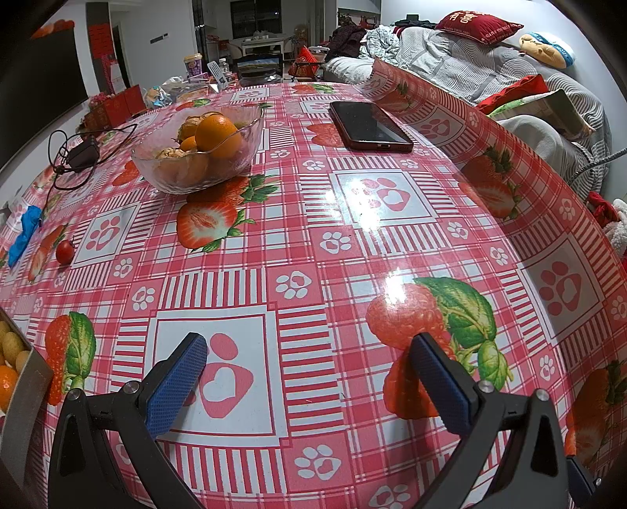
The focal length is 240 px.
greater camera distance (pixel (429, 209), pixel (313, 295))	pixel (429, 209)
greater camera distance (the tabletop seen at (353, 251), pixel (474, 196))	pixel (474, 196)
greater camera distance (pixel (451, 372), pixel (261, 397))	pixel (261, 397)
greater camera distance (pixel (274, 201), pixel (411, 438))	pixel (274, 201)
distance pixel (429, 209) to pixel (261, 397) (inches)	6.8
